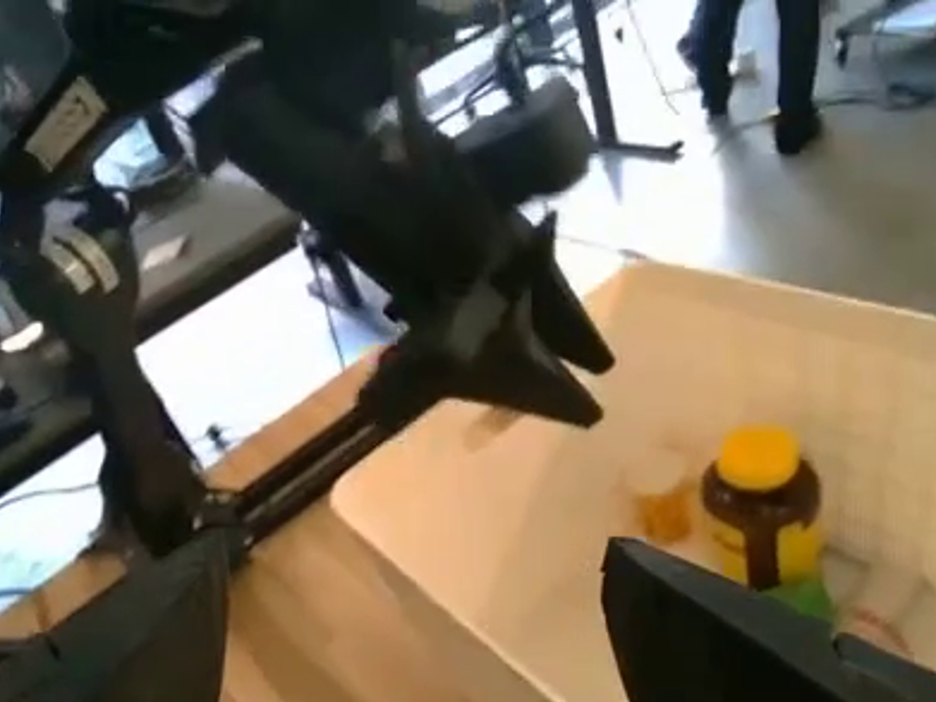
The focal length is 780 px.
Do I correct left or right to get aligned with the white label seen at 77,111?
left
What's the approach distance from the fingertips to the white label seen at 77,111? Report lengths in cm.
31.0 centimetres
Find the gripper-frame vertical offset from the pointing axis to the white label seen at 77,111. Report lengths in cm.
up by 7.1 centimetres
